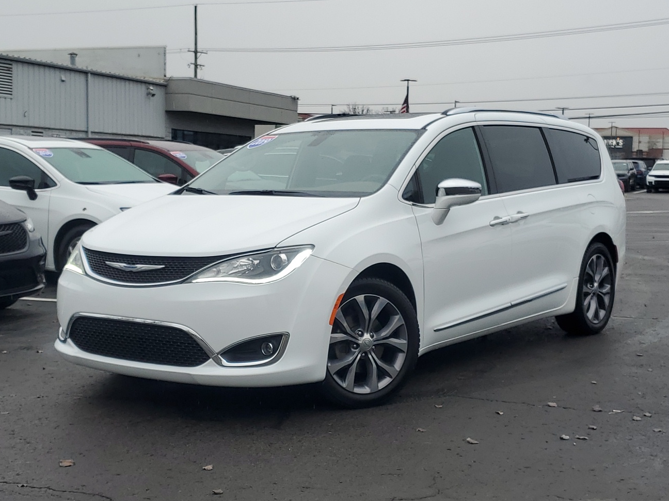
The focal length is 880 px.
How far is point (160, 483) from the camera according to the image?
3872mm

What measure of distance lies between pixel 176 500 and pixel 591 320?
14.6ft

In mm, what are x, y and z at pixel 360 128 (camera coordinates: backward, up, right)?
(-6068, 843, 180)

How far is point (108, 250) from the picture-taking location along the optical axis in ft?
15.8

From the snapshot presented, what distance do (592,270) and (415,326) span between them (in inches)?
102

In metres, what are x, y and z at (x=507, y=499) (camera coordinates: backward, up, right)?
(-3.74, -1.06, 0.74)

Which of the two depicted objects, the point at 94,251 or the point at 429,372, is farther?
the point at 429,372

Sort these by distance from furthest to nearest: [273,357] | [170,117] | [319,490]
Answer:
[170,117] > [273,357] > [319,490]

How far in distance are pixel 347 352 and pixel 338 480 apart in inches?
42.5

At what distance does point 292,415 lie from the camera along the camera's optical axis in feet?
16.0

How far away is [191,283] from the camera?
4500 millimetres

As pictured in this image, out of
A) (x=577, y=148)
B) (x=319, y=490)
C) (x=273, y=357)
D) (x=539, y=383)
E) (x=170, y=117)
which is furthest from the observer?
(x=170, y=117)

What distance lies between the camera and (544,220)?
6.45 metres

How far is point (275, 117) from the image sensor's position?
40028 mm

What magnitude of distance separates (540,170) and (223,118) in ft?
106

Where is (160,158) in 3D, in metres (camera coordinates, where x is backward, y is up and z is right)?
(-13.38, 1.41, -2.65)

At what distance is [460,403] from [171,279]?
6.13ft

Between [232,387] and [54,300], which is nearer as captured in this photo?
[232,387]

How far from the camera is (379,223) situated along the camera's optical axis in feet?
16.6

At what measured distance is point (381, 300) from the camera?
16.4 feet

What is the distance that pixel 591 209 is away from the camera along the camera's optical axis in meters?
7.11

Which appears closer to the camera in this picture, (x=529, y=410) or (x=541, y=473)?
(x=541, y=473)

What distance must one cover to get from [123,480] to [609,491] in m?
2.14
